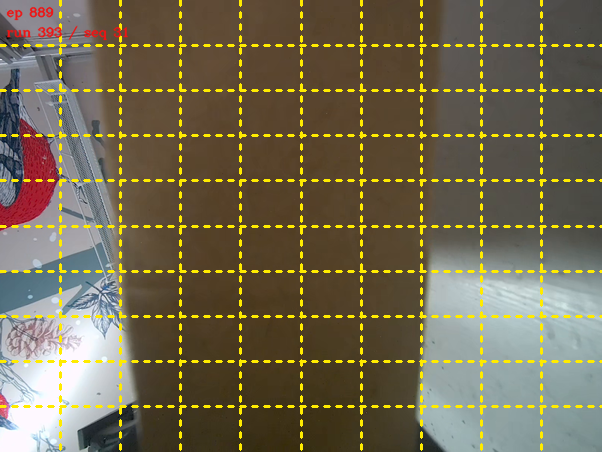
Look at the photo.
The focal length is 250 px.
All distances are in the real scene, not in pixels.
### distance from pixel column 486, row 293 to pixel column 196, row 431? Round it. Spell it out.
Fifteen centimetres

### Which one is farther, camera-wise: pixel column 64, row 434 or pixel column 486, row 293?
Pixel column 64, row 434

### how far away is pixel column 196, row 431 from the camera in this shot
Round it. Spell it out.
Six centimetres

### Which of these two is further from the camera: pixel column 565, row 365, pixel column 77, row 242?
Pixel column 77, row 242

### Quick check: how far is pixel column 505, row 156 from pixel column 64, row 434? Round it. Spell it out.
One hundred fifteen centimetres

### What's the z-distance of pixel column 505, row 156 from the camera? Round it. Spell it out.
Twelve centimetres

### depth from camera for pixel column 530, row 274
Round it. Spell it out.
Twelve centimetres

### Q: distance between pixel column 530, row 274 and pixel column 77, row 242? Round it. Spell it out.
Eighty-nine centimetres

